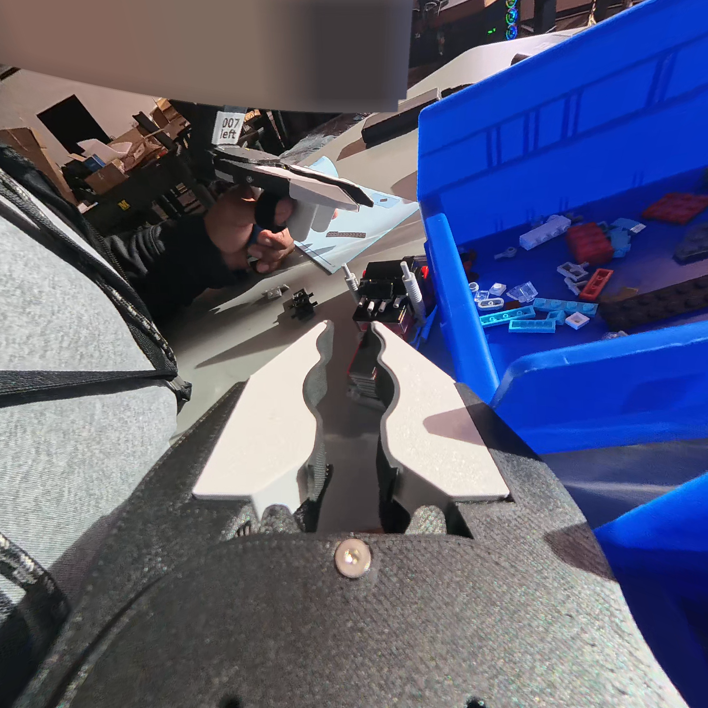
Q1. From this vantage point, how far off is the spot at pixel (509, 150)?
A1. ~20.9 cm

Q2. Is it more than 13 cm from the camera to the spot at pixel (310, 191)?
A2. yes

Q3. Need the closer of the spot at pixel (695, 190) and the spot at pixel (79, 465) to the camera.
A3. the spot at pixel (79, 465)

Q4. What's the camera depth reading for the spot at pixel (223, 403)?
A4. ~8.6 cm

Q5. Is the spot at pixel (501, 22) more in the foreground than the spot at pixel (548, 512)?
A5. no

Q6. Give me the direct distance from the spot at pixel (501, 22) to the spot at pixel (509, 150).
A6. ~133.2 cm

